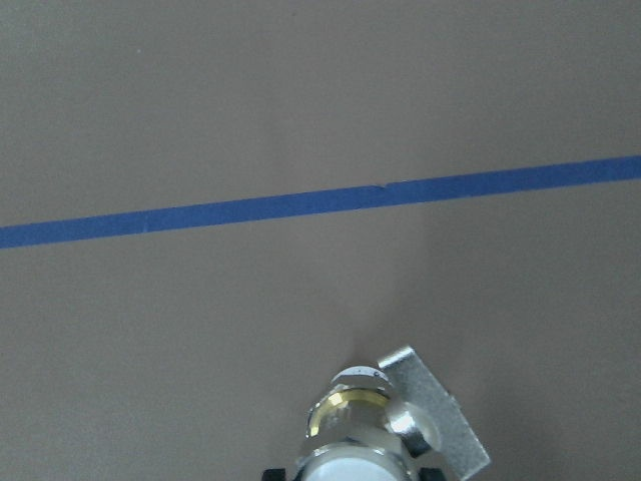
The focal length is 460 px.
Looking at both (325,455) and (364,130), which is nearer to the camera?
(325,455)

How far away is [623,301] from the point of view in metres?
0.207

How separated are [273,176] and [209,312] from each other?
0.230 ft

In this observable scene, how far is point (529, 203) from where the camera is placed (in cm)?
20.5

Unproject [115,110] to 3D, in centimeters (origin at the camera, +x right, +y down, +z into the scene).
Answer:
(-9.4, -6.0, 21.2)

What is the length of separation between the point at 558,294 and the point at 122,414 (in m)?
0.213

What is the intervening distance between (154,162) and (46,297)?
3.32 inches

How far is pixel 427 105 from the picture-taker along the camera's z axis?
20.4 cm

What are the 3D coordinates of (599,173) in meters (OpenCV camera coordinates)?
(0.122, -0.030, 0.203)

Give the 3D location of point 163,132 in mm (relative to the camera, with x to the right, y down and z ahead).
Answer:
(-71, -50, 212)

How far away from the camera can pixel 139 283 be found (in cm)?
21.9

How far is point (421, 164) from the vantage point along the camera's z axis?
207 millimetres

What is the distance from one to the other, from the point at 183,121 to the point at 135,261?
0.225 feet

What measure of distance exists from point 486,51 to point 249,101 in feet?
0.345

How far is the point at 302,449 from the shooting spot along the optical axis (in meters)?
0.165

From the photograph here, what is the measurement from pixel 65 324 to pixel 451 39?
221 mm

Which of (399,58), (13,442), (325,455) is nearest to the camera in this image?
(325,455)

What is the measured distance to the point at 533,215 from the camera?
0.206m

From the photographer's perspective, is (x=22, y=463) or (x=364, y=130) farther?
(x=22, y=463)

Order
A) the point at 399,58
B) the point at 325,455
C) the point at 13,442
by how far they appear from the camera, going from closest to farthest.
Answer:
the point at 325,455
the point at 399,58
the point at 13,442

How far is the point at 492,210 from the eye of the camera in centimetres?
20.7

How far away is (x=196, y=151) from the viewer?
212 millimetres

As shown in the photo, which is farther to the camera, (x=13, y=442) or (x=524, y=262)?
(x=13, y=442)
